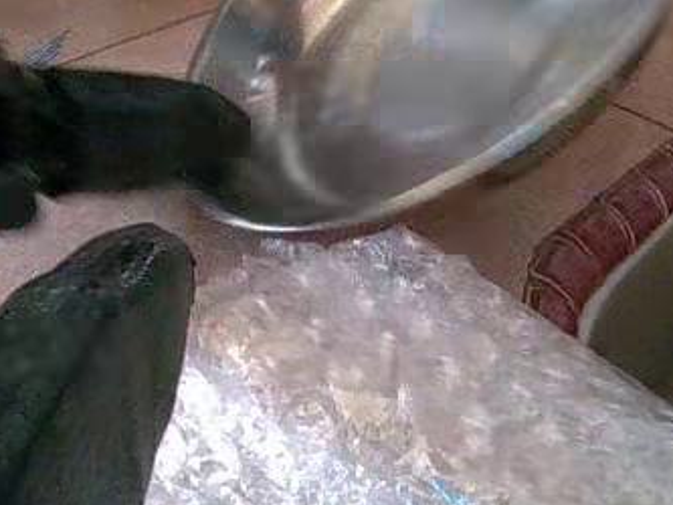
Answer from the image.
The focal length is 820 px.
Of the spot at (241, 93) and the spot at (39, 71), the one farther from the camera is the spot at (241, 93).
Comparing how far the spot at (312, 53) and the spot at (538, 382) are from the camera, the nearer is the spot at (538, 382).
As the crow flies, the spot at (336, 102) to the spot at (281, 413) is 13 cm.
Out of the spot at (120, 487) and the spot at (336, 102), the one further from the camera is the spot at (336, 102).
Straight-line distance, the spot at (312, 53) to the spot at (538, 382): 16 cm.
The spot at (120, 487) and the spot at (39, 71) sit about 13 cm from each other.
